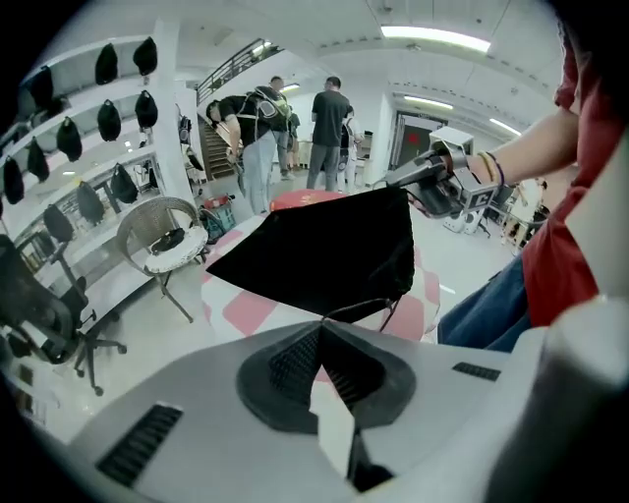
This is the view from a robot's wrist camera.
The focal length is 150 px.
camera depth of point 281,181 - 2.54 metres
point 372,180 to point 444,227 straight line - 2.30 metres
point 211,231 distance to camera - 1.41 metres
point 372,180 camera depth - 3.65 metres
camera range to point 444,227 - 2.03 metres
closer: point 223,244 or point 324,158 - Point 223,244
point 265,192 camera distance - 1.38 metres
